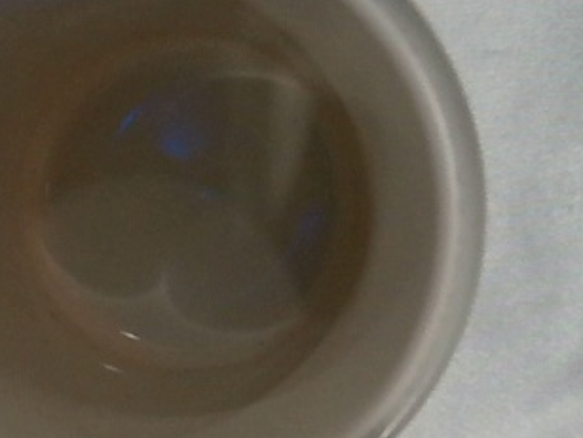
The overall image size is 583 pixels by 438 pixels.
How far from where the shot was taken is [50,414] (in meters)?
0.130

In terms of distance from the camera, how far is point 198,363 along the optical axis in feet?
0.586

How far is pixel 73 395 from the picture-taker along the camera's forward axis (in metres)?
0.142

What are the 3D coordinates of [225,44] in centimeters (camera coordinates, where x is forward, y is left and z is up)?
(17.2, 1.6, 4.0)

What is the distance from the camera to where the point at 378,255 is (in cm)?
17.0

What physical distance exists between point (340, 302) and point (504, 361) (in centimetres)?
4.9

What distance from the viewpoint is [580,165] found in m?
0.193

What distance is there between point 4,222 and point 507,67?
0.416 ft

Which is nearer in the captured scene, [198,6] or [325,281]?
[198,6]

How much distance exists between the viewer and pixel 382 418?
12.6 cm

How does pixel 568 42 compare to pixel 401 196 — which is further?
pixel 568 42

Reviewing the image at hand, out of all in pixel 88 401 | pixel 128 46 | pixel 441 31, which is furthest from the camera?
pixel 441 31

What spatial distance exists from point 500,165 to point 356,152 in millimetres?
41

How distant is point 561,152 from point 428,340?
2.62 inches

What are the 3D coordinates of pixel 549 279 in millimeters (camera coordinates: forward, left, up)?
(194, -65, -16)

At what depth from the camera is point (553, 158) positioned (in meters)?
0.193

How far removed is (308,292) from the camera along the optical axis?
18.3cm

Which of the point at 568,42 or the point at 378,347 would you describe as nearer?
the point at 378,347

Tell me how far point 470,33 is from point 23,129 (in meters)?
0.110

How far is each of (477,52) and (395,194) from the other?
0.049 meters

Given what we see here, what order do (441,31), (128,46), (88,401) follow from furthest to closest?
(441,31) → (128,46) → (88,401)

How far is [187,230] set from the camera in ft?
0.599

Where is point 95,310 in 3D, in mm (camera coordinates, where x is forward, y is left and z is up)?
(180, 49, -23)
